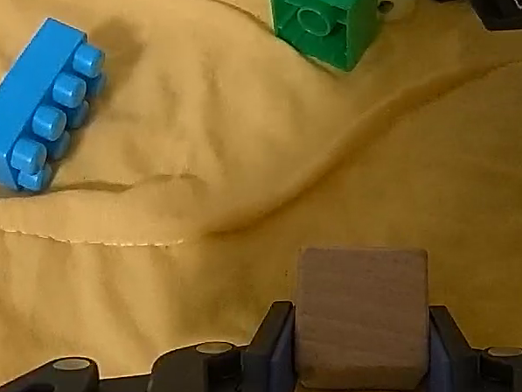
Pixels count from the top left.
### If tape were laid horizontally from the left edge of the picture, which would it reach using less tape, the wooden cube seen at (361, 317) or the light blue brick seen at (37, 103)?
The light blue brick

### If a scanner read this picture from top to bottom, which of the light blue brick seen at (37, 103) or the wooden cube seen at (361, 317) would get scanned last?
The wooden cube

### Which way should the camera turn, right or left, for the wooden cube seen at (361, 317) to still be visible after whatever is at the centre of the current view has left the frame?
Right

